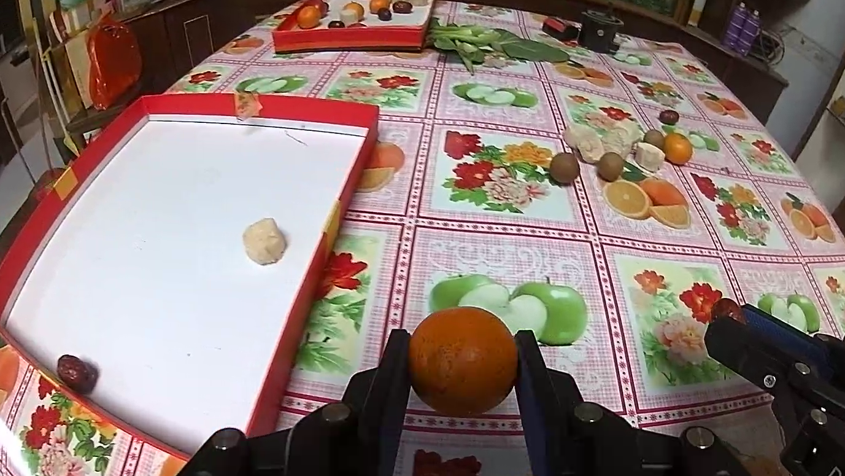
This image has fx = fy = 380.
[request] Do you know how wide the orange at (461,352) is? In m, please. Format: JSON
[reply] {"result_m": 0.031}
[request] What's the range from the camera to the orange at (461,352)? In m, please. Format: JSON
[reply] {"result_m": 0.099}
[request] How far away does the round brown fruit at (563,169) sit from the point where this was shot? In m, please. Format: JSON
[reply] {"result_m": 0.268}
